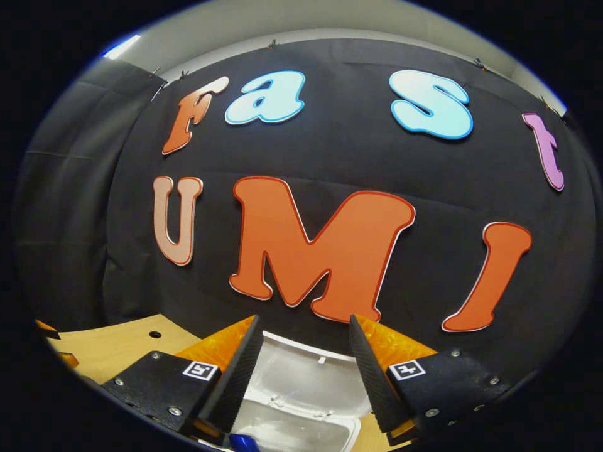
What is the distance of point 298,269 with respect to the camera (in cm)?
35.4

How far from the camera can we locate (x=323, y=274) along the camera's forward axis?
33.8 cm

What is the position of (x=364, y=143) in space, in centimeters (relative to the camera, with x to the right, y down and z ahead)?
(10.5, -16.0, 31.3)

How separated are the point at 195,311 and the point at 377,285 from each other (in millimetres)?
484

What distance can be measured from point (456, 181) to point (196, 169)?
0.547m

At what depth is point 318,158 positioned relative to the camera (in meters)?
0.341

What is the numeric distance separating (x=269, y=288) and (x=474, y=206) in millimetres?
410

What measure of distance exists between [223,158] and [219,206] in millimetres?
125

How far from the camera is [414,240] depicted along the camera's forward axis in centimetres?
29.2

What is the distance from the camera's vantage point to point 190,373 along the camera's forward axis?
0.054m

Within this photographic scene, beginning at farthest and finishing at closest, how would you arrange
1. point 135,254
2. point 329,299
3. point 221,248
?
point 135,254, point 221,248, point 329,299

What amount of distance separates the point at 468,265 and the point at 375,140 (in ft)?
0.931

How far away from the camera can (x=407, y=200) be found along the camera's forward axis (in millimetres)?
292

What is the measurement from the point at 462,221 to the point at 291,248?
29.9 centimetres

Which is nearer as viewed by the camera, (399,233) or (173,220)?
(399,233)

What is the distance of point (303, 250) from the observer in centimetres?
35.0

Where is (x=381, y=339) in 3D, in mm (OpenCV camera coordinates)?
(47, 73, 97)

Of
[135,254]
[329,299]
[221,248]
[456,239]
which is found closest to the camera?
[456,239]

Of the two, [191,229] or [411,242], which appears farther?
[191,229]

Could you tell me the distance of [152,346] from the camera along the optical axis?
0.426 meters

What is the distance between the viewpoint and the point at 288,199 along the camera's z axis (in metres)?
0.357

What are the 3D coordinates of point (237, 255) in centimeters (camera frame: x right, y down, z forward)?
(-12.9, 6.5, 40.3)

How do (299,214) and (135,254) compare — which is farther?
(135,254)
